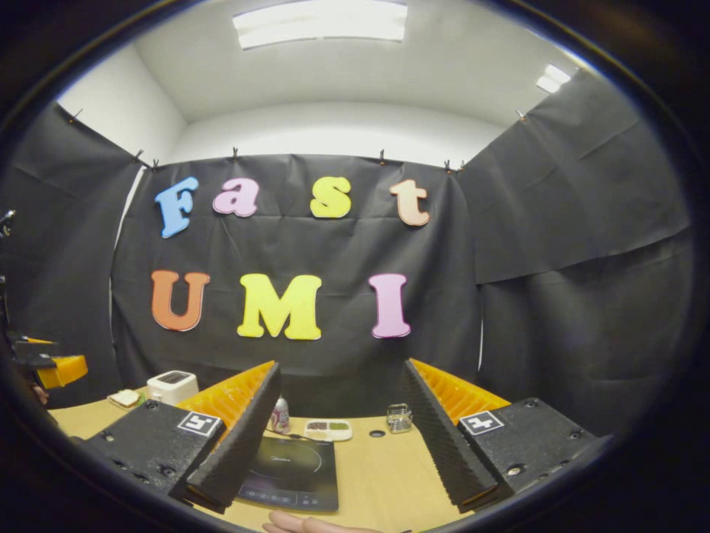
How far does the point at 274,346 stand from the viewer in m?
0.907

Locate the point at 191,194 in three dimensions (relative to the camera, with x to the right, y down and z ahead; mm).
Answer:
(-903, -470, 1042)

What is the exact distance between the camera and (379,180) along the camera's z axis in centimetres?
122.4

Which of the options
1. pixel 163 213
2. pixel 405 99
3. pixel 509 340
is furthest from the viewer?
pixel 405 99

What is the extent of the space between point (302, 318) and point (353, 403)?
1.590 ft

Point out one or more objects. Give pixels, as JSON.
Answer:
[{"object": "cooktop", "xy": [292, 466]}]

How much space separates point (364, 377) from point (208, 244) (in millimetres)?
995

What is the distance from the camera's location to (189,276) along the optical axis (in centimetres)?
90.5

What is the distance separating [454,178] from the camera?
1242 millimetres

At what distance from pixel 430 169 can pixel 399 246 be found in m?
0.626

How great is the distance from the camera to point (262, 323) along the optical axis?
939mm

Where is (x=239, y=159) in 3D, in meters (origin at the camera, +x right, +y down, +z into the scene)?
(-0.667, -0.728, 1.155)

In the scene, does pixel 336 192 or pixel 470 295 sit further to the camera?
pixel 336 192

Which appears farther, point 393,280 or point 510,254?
point 393,280

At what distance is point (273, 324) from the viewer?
0.938 metres

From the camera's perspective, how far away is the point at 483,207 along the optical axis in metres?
1.016

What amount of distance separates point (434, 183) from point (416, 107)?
1826 mm

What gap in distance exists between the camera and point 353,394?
87.7 cm
